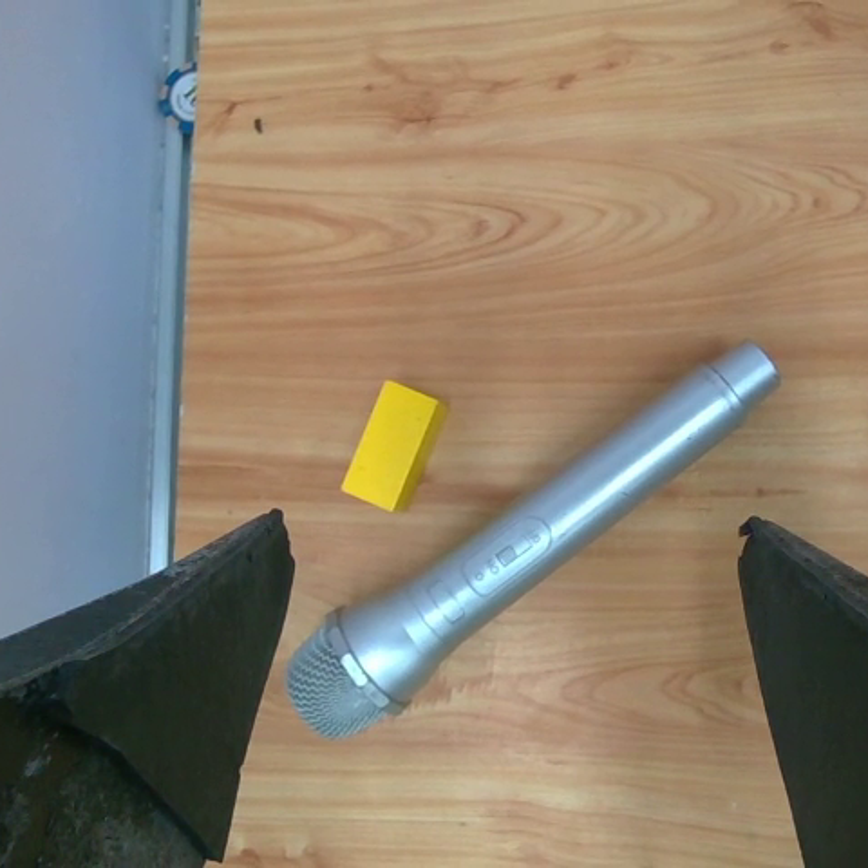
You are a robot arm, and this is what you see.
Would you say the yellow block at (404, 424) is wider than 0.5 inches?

Yes.

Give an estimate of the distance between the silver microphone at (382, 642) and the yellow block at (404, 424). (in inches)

Approx. 3.5 inches.

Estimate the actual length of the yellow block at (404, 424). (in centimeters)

Approx. 4.9 centimeters.

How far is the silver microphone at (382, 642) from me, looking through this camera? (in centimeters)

Approx. 30.1 centimeters.

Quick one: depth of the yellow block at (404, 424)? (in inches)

Approx. 12.8 inches.

